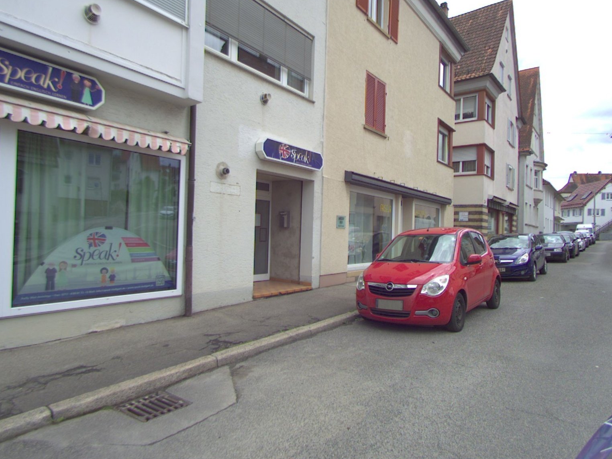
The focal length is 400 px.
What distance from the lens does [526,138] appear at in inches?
1287

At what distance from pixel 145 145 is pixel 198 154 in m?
1.04

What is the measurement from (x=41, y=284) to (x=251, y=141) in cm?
416

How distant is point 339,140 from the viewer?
9999 mm

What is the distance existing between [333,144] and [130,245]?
5646 millimetres

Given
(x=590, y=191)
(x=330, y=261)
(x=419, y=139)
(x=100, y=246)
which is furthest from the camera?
(x=590, y=191)

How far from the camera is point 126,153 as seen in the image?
575 cm

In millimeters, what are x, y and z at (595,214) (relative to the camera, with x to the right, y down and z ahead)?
(48957, -2483, 68624)

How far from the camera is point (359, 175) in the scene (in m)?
10.3

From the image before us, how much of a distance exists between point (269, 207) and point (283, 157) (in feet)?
7.22

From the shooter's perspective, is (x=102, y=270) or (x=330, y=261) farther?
(x=330, y=261)

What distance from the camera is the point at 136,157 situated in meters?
5.91

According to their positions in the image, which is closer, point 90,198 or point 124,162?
point 90,198

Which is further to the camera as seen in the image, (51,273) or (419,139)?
(419,139)

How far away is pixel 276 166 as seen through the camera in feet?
26.6

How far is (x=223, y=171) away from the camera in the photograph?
6.91 metres

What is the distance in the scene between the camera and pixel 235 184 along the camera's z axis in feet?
23.8

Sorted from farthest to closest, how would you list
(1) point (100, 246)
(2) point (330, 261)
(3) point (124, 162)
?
(2) point (330, 261) → (3) point (124, 162) → (1) point (100, 246)

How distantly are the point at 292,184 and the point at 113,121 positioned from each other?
4943 millimetres

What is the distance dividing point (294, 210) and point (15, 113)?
20.0 feet

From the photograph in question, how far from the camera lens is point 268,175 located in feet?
31.9

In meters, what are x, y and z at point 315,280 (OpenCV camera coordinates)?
(0.22, 1.15, 9.30)

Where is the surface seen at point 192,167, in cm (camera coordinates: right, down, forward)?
(-181, -96, 633)
